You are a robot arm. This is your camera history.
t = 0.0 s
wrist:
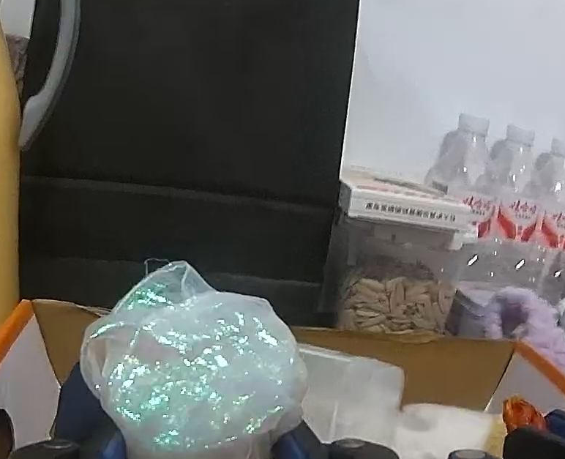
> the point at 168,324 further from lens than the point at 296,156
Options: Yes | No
No
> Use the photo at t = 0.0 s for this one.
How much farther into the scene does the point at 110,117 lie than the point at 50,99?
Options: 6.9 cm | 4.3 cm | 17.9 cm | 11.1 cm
11.1 cm
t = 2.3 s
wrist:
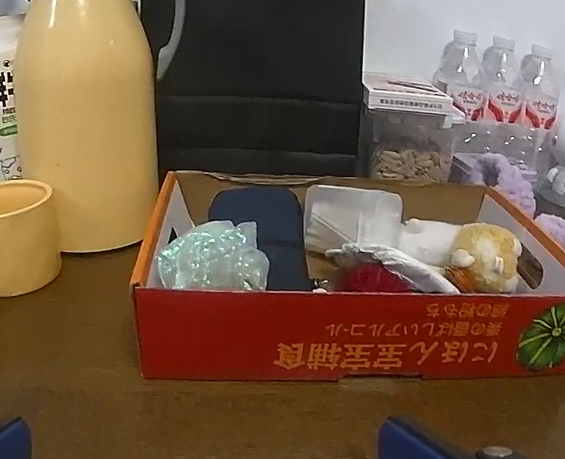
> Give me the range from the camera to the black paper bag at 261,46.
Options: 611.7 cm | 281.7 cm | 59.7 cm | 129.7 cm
59.7 cm
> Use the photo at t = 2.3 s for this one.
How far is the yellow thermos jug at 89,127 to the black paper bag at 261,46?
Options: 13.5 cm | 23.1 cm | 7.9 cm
23.1 cm
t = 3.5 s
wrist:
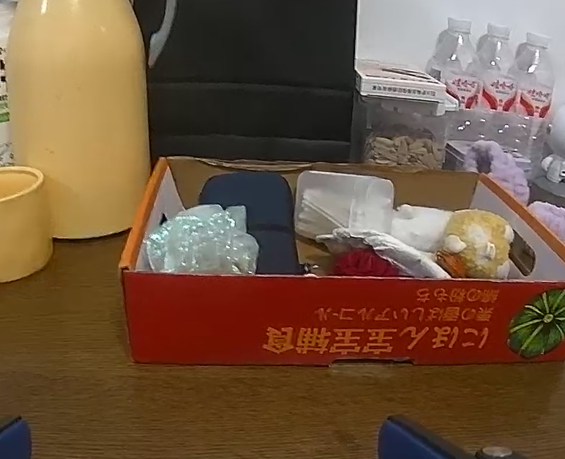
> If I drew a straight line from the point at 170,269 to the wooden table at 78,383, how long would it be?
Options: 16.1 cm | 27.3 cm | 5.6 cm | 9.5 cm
9.5 cm
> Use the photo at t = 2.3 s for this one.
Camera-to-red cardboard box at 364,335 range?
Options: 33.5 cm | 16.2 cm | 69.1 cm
33.5 cm
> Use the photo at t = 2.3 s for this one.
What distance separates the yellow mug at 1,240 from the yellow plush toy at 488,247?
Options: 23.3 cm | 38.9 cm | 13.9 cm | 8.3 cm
38.9 cm
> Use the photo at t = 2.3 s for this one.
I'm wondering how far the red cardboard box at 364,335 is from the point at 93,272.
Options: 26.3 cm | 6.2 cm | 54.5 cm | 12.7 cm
26.3 cm
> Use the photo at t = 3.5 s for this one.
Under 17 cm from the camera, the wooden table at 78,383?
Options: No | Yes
No
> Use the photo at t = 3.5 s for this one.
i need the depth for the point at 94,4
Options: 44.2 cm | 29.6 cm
44.2 cm
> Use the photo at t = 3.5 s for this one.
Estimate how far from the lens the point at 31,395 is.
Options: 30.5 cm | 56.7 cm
30.5 cm
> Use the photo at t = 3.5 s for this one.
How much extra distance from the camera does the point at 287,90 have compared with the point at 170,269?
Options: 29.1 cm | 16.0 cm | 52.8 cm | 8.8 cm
29.1 cm
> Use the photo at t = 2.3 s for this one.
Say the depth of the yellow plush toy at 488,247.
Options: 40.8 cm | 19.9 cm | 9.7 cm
40.8 cm
